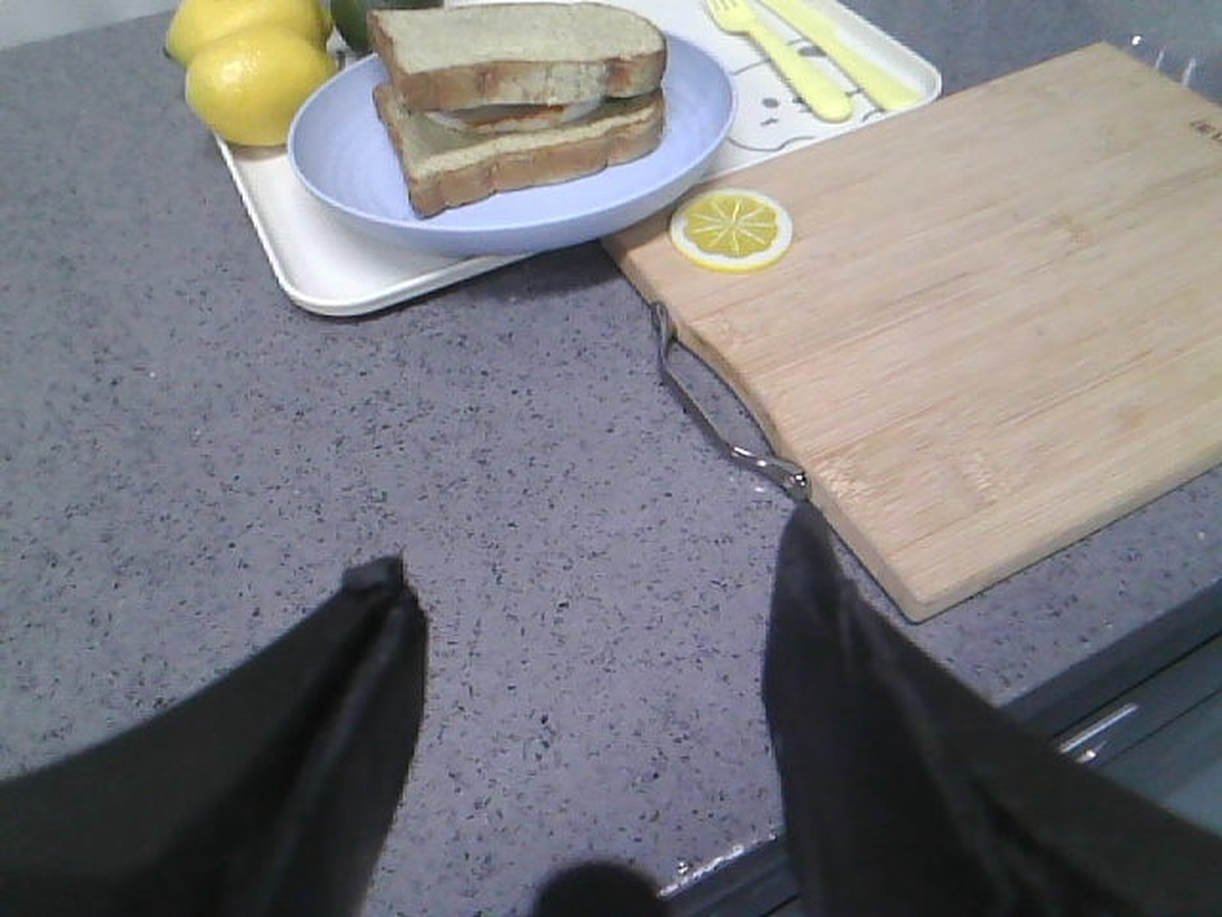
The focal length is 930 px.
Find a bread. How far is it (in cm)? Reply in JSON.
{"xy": [451, 58], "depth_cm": 43.2}
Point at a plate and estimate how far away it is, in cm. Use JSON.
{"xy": [340, 153], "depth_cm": 49.4}
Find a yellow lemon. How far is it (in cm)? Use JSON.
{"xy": [252, 77], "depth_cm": 48.3}
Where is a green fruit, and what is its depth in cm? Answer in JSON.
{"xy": [350, 29], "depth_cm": 54.8}
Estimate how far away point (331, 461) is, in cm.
38.0
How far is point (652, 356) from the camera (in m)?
0.413
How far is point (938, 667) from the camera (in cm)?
8.9
